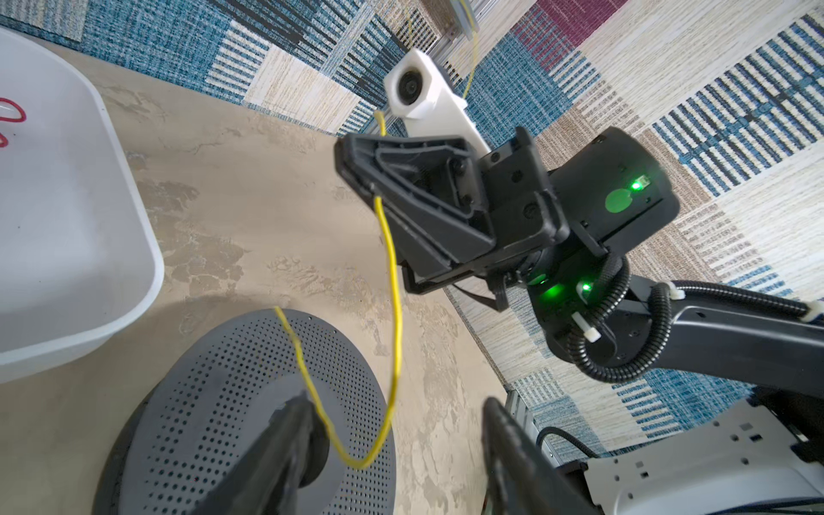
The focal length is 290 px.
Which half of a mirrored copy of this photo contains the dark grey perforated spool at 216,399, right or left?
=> Right.
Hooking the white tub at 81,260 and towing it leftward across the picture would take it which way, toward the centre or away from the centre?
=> Away from the centre.
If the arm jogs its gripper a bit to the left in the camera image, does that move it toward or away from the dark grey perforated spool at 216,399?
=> Toward.
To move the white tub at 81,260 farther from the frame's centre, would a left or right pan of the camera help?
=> Right.
